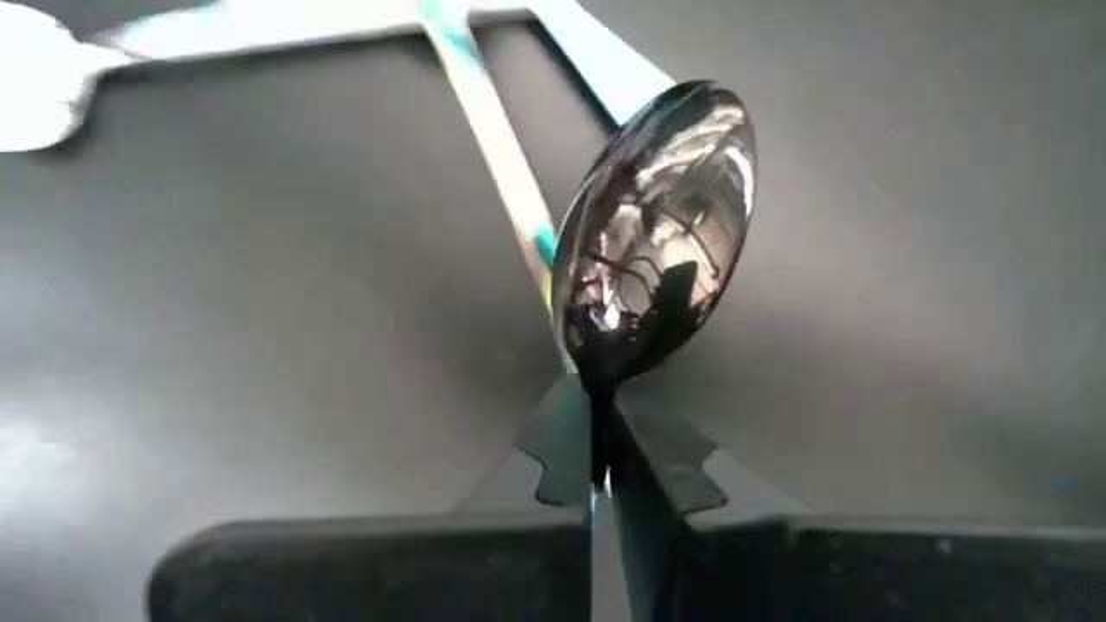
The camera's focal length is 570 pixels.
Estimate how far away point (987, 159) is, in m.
0.138
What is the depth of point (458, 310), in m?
0.159
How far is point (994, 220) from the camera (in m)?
0.139
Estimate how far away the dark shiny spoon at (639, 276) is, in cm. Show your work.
True size ≈ 3.0 cm
Edge pixels: (560, 236), (711, 312)
Size in pixels = √((711 - 560)² + (312 - 236)²) = 169 px
Distance from the camera = focal length · true size / size in pixels = 570 · 3.0 / 169 = 10.1 cm
